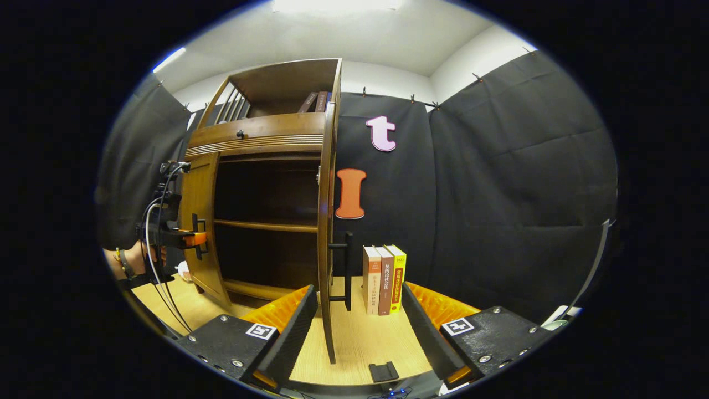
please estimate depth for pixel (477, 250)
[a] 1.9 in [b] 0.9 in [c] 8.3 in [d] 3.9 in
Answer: c
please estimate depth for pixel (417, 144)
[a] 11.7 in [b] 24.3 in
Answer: a
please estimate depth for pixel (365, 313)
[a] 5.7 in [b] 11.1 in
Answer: a
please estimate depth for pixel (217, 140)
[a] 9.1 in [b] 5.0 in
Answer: b
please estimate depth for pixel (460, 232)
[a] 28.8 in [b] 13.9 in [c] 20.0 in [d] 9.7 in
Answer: d
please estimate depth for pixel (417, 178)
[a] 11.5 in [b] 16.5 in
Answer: a
